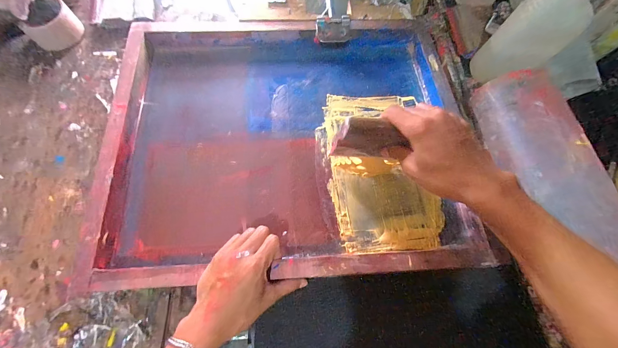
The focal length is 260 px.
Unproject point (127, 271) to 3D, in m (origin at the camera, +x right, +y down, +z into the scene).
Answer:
(-0.221, 0.119, 0.318)

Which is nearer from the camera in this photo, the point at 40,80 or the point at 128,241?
the point at 128,241

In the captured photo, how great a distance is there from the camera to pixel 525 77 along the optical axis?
39.5 centimetres

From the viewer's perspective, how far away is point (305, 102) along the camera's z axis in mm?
463

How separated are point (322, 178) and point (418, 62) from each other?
0.309 m

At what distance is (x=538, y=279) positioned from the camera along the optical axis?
242 millimetres

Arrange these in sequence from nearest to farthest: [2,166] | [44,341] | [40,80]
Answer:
[44,341] < [2,166] < [40,80]

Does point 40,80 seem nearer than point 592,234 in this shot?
No

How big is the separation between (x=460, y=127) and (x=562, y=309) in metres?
0.185

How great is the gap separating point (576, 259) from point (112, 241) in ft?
1.675

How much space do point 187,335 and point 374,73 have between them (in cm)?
49.3

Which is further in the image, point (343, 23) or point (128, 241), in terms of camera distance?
point (343, 23)

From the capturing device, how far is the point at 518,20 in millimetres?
408

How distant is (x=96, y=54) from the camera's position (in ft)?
1.615

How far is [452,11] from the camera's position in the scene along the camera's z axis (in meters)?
0.560

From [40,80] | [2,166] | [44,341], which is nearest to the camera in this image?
[44,341]

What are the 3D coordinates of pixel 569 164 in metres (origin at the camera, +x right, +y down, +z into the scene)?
(0.359, -0.013, 0.361)

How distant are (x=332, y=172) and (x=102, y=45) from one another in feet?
1.647

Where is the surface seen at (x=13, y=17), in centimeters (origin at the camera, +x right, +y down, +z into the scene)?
(-49.3, -26.0, 43.6)

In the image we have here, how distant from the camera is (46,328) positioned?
1.091 ft

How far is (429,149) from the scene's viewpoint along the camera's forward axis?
0.263 m

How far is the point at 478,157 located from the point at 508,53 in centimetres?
29.9

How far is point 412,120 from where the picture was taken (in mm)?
270
